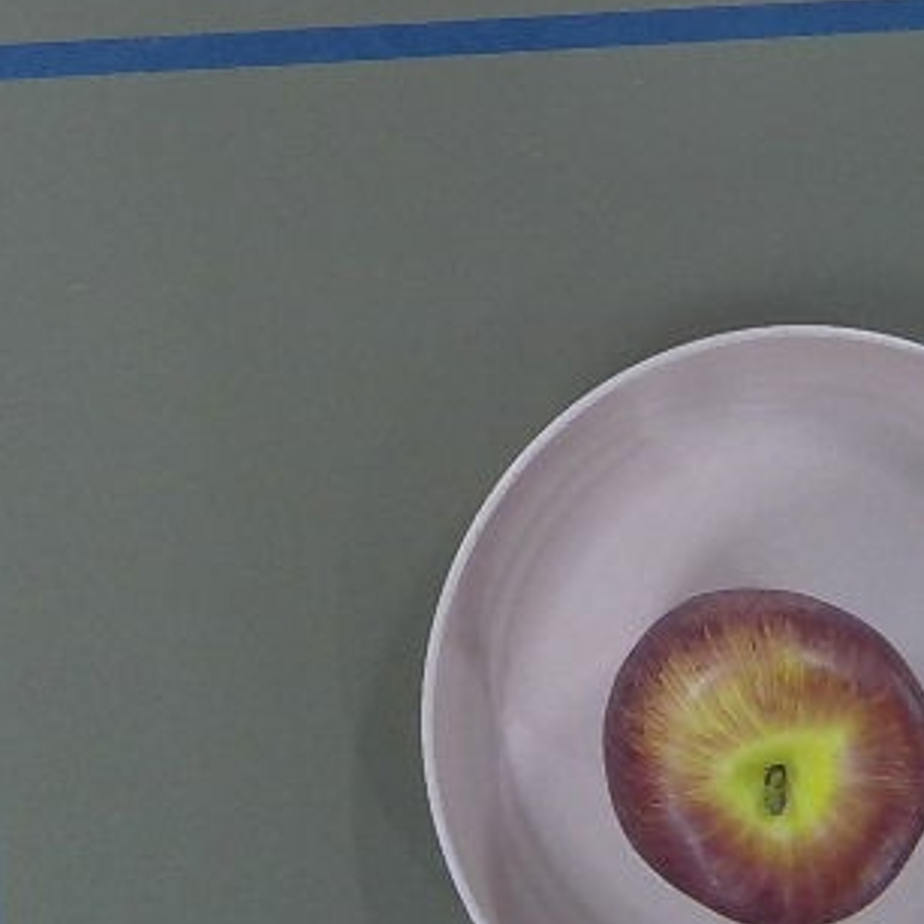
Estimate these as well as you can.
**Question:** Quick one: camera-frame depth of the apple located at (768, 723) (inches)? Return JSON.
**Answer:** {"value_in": 12.4}

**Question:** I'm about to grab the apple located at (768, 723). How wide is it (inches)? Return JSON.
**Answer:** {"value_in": 2.9}

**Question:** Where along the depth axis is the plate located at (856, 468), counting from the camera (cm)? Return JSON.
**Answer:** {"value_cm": 39.0}

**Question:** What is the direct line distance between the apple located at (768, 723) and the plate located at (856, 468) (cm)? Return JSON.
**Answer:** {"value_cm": 9.7}

